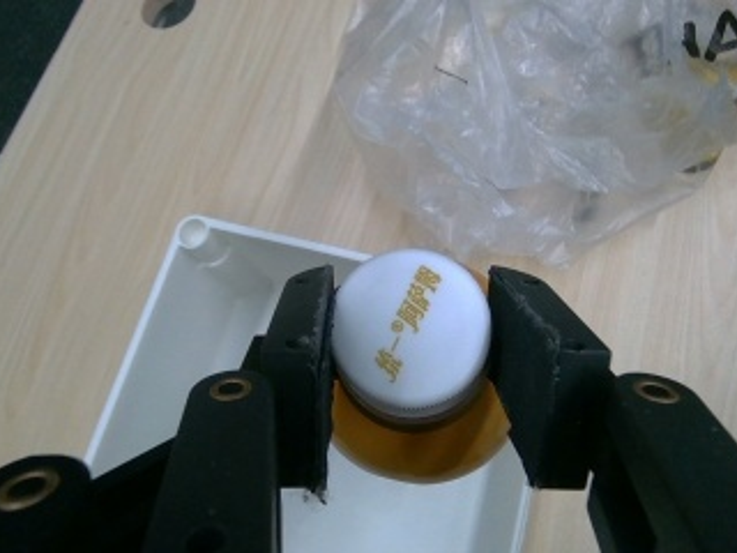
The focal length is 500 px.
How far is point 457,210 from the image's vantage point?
0.902 feet

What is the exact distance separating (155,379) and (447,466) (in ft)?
0.716

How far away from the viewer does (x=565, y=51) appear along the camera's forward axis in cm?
28.8

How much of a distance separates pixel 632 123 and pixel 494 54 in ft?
0.273

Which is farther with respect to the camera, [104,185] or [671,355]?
[104,185]

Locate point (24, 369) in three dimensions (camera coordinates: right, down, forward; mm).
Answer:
(-242, 66, 349)

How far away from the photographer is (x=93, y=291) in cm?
35.9

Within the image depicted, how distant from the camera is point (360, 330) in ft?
0.295

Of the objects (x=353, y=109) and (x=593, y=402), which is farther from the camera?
(x=353, y=109)

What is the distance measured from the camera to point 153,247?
0.361 m

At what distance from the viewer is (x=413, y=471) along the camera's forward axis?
9.9 cm

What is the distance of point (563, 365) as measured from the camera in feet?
0.235

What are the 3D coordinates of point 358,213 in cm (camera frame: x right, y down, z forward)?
(-0.7, -4.4, 34.5)

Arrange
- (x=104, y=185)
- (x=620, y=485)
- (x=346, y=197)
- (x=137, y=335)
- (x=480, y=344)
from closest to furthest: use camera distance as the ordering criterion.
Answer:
(x=620, y=485)
(x=480, y=344)
(x=137, y=335)
(x=346, y=197)
(x=104, y=185)

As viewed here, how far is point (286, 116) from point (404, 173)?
0.485 feet

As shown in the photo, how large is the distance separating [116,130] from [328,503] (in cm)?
32.3

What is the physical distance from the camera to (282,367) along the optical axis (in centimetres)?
7.4

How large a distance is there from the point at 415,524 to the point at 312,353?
0.818 feet

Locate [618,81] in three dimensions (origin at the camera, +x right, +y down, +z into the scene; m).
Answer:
(0.139, -0.108, 0.277)

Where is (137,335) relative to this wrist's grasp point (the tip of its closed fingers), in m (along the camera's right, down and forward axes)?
(-0.128, 0.022, 0.141)

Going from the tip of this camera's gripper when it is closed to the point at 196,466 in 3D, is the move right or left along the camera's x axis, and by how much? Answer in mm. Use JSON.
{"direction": "left", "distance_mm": 29}

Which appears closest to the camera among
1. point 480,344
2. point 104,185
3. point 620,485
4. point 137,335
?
point 620,485

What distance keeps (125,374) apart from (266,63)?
26.2 centimetres

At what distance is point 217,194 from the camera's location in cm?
36.5

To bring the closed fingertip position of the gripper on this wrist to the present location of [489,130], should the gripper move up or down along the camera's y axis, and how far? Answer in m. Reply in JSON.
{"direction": "up", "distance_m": 0.089}

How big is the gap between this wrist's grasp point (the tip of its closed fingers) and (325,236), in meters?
0.236

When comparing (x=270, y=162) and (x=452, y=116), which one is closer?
(x=452, y=116)
